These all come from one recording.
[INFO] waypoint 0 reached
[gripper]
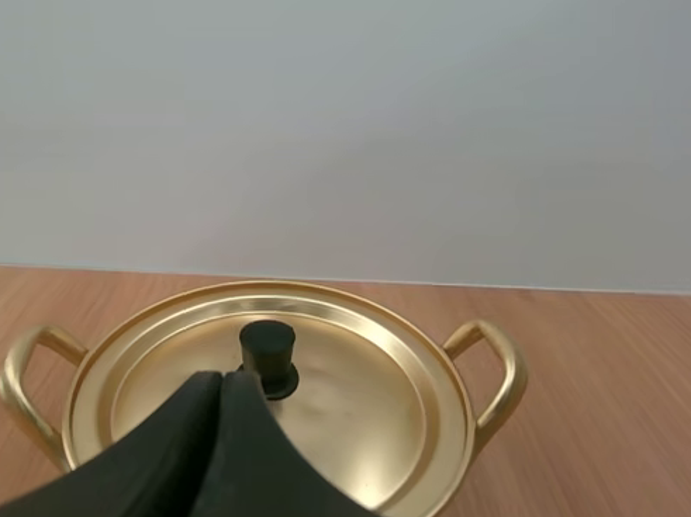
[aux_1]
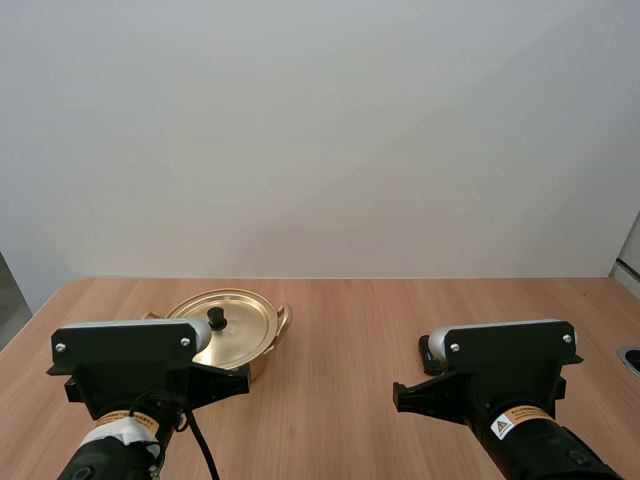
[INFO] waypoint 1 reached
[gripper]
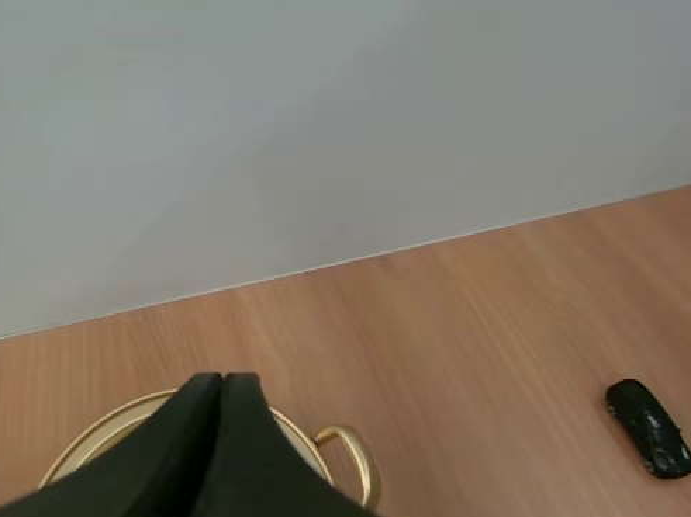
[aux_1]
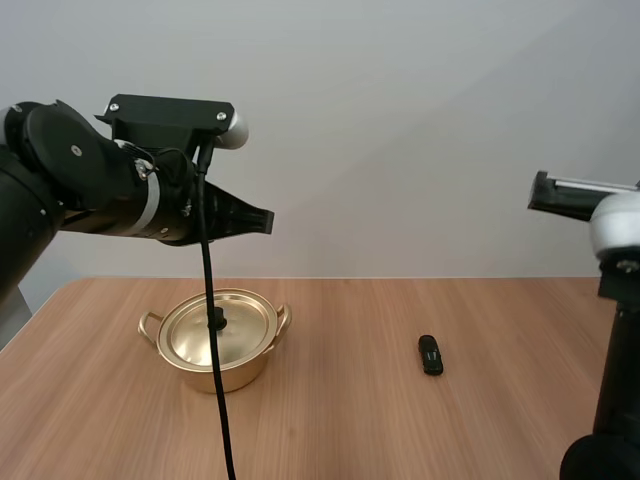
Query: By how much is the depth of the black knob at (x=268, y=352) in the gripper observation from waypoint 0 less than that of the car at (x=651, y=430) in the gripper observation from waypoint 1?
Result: 0.148m
